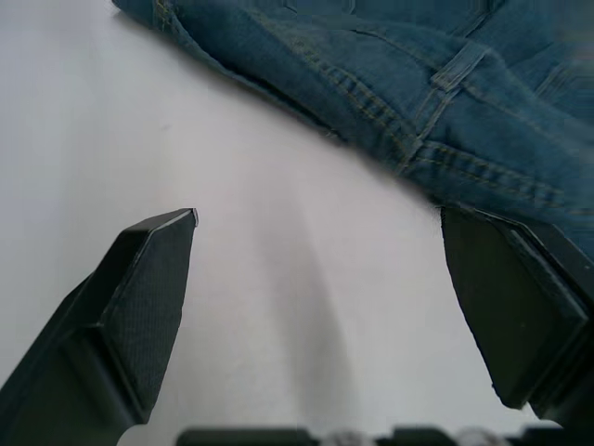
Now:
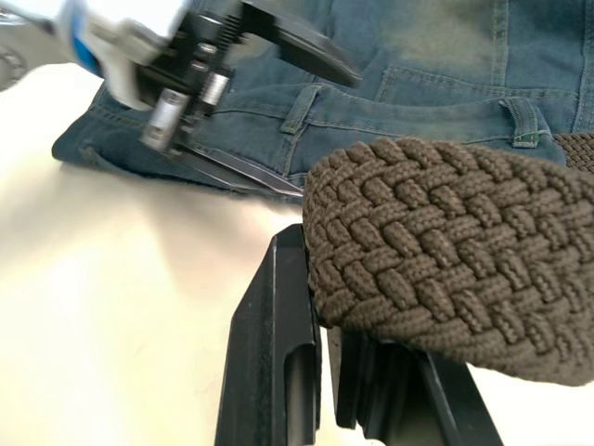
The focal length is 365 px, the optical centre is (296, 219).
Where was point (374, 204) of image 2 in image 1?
moved
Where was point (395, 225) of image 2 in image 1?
moved
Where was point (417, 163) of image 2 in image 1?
moved
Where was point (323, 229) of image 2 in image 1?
moved
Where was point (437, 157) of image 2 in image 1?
moved
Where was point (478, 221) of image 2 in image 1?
moved
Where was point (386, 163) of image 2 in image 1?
moved
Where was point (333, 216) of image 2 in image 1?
moved
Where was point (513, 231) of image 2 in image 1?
moved
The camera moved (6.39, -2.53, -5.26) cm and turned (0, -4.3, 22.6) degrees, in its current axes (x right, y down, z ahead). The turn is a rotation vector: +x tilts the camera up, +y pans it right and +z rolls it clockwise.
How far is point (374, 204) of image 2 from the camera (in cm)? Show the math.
Same point in image 1: it moved, so can't triangulate
Depth by eye ≈ 6.5 cm
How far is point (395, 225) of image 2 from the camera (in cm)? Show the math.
Same point in image 1: it moved, so can't triangulate
Depth by eye ≈ 6.2 cm
